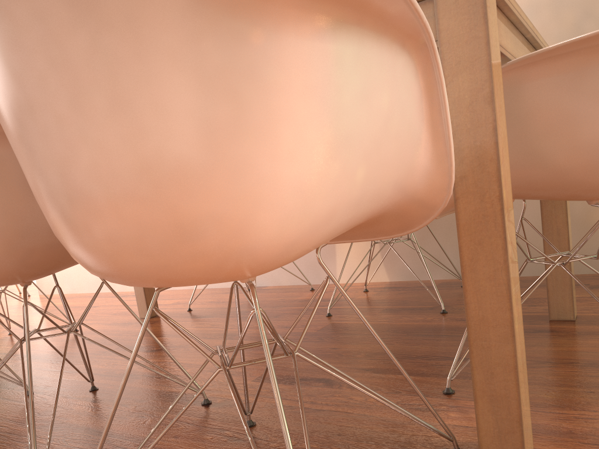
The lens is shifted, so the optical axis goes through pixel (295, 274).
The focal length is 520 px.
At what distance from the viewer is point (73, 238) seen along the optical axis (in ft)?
2.14

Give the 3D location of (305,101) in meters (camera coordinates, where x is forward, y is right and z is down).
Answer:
(0.55, 0.01, -0.19)

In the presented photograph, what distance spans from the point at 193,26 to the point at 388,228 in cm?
52

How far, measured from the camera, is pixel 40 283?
4605mm

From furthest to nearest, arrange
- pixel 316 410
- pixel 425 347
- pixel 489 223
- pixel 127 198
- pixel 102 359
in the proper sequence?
pixel 102 359
pixel 425 347
pixel 316 410
pixel 489 223
pixel 127 198

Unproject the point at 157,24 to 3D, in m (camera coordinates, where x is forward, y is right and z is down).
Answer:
(0.49, -0.13, -0.24)

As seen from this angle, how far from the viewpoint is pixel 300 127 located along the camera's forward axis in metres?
0.56

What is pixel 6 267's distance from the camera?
104 cm

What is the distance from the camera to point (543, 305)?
1.88 metres

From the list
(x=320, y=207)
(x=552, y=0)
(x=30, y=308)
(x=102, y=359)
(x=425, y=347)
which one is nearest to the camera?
(x=320, y=207)

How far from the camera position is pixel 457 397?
1199 mm

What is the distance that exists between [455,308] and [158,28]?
1.74 m

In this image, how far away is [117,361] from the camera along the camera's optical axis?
6.45ft

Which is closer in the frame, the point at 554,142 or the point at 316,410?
the point at 554,142

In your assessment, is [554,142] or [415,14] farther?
[554,142]

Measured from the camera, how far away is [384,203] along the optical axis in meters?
0.79

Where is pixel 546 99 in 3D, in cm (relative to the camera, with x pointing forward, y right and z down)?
(99, 48, -34)

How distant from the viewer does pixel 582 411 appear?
41.2 inches

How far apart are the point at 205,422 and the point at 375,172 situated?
2.71 feet

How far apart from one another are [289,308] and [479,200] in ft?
5.60

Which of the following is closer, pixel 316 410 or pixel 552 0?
pixel 316 410

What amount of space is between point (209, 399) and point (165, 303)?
5.98ft

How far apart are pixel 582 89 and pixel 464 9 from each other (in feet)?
1.11
